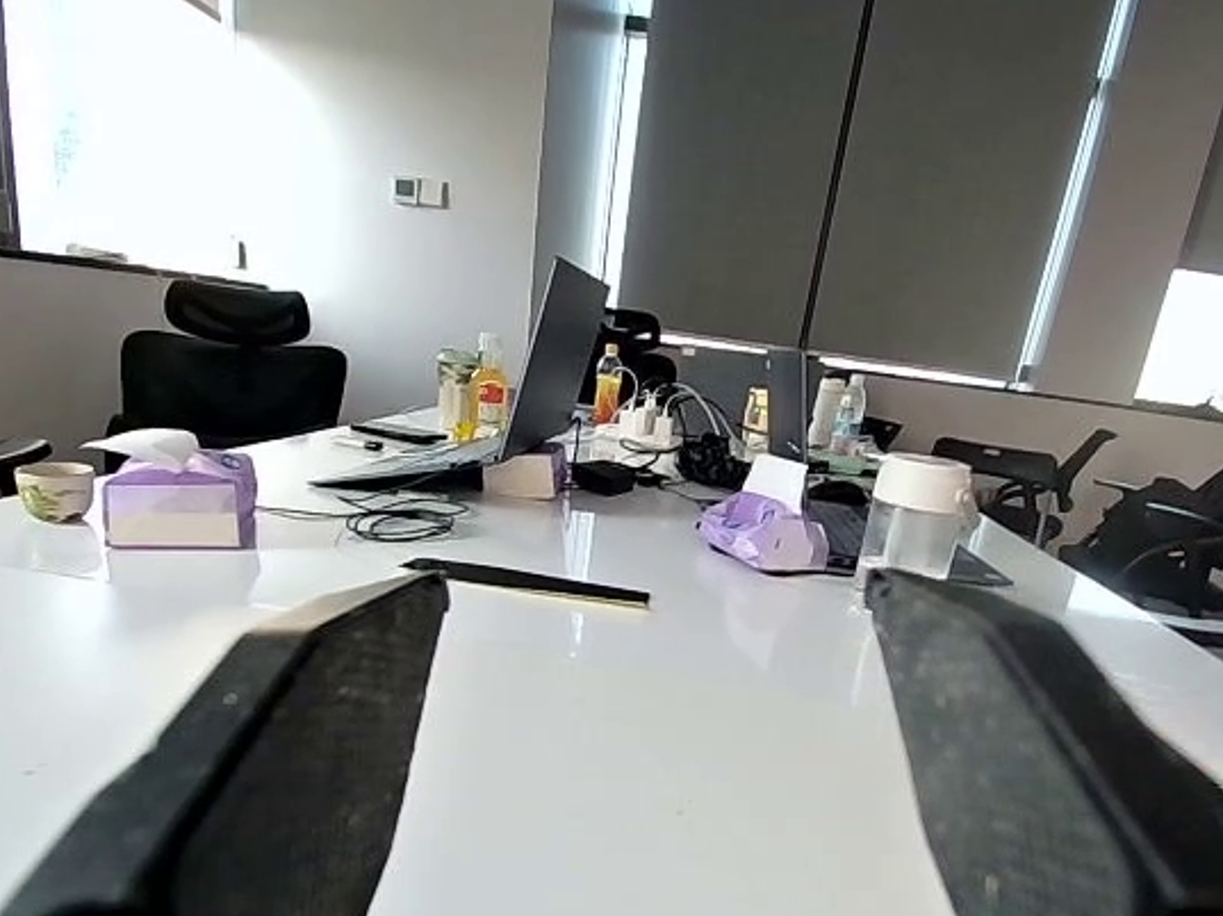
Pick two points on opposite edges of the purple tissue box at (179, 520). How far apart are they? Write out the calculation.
Real size ≈ 6.1 cm
Edge pixels: (179, 472), (179, 548)
Apparent size = 548 − 472 = 76 px
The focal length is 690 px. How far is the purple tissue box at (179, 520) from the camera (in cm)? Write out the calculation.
Distance = focal length × real size / apparent size = 690 × 6.1 / 76 = 55.4 cm
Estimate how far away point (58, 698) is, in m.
0.354
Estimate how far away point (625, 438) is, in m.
1.335
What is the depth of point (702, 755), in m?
0.387
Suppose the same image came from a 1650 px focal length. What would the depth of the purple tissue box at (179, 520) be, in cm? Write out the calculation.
Distance = focal length × real size / apparent size = 1650 × 6.1 / 76 = 132.4 cm
